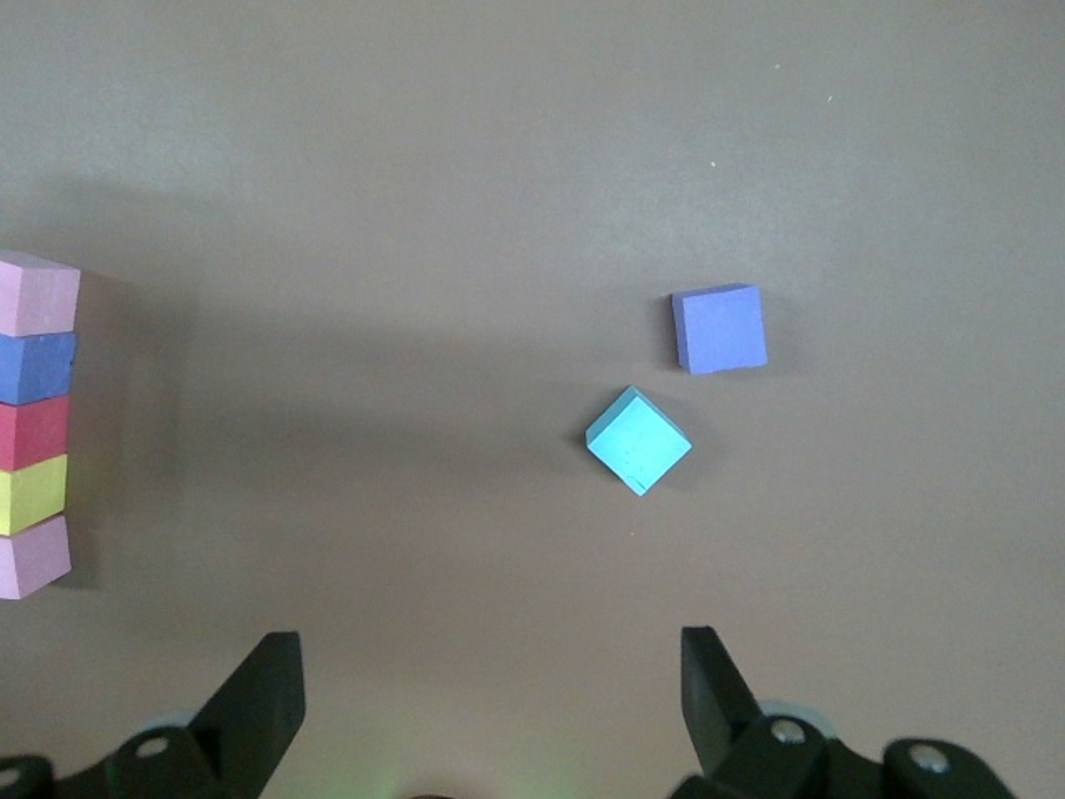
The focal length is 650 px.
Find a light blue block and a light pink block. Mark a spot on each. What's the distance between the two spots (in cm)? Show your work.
Light blue block: at (634, 436), depth ≈ 51.6 cm
Light pink block: at (35, 556), depth ≈ 59.2 cm
Gap in the image plane ≈ 55.5 cm
Depth gap = 59.2 − 51.6 = 7.6 cm
Total distance = √(gap in the image plane² + depth gap²) = √(55.5² + 7.6²) = 56.0 cm
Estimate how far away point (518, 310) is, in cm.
55.9
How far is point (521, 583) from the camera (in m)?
0.604
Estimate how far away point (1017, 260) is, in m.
0.523
